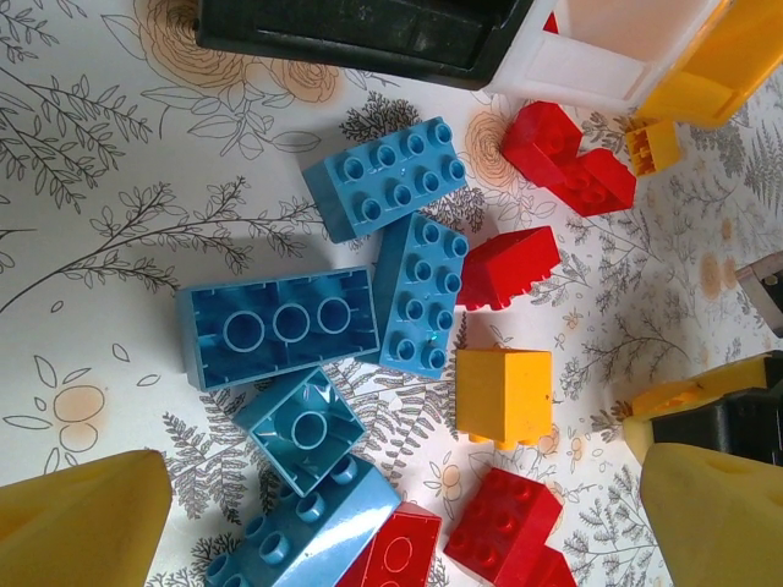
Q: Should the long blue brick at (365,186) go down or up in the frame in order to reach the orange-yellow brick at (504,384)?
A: down
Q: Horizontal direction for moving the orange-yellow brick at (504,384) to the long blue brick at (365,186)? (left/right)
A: left
